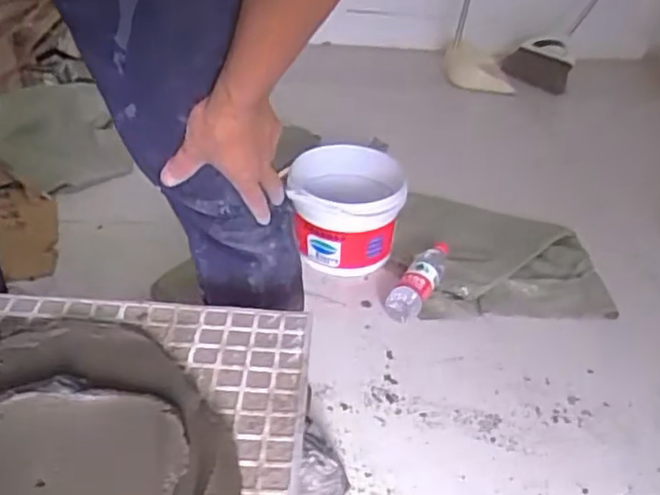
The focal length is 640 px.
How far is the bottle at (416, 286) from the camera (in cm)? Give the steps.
Opposite edges: (444, 243), (393, 319)
Real size ≈ 17.9 cm
Size in pixels = √((444 − 393)² + (319 − 243)²) = 92 px
Depth = focal length × real size ÷ size in pixels = 640 × 17.9 ÷ 92 = 124.5 cm
